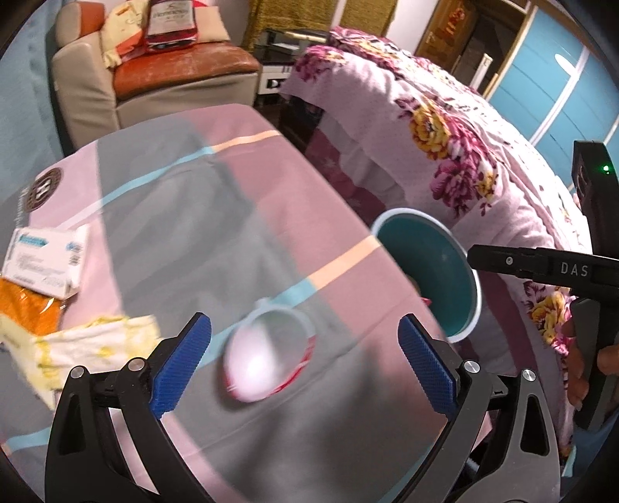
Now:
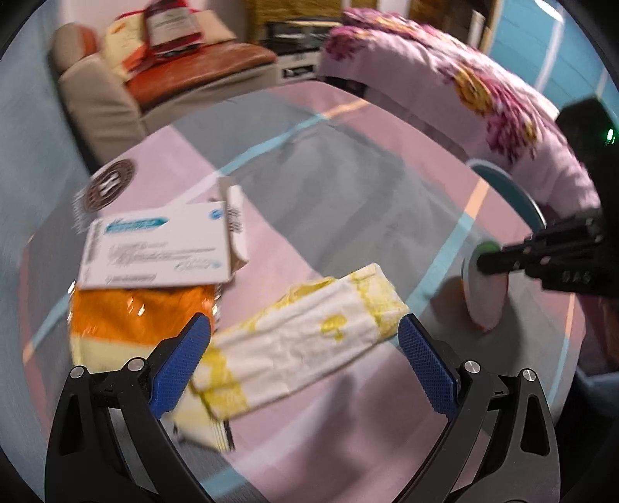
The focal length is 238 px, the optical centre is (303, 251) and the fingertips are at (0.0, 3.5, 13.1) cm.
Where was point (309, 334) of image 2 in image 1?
[92, 352]
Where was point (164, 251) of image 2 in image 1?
[41, 266]
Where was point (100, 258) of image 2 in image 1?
[13, 259]
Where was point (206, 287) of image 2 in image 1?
[56, 298]
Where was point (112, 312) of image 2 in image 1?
[14, 299]
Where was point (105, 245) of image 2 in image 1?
[16, 251]
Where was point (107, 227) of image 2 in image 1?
[20, 237]
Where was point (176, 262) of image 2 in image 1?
[44, 277]
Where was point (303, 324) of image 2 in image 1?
[90, 345]
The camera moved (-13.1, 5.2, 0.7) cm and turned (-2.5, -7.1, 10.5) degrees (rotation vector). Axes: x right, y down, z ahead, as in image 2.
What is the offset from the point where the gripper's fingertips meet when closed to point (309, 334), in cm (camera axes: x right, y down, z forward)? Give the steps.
Same point in image 1: (92, 352)
Lens distortion: too large to triangulate
Depth ≈ 12.7 cm
Right of the camera ≈ 0.3 cm
Down from the camera ≈ 4.6 cm
Offset = (right, down, depth) − fingertips = (0.3, 4.6, 12.7) − (0.0, 3.5, 13.1) = (0.3, 1.1, -0.4) cm
Between the fingers? yes
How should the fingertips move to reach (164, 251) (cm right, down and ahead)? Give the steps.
Same point in image 1: (41, 266)
Lens distortion: too large to triangulate
Depth ≈ 13.9 cm
Right of the camera ≈ -9.2 cm
Down from the camera ≈ 0.0 cm
Offset = (right, down, depth) − fingertips = (-9.2, 0.0, 13.9) − (0.0, 3.5, 13.1) = (-9.2, -3.5, 0.8) cm
Between the fingers? no
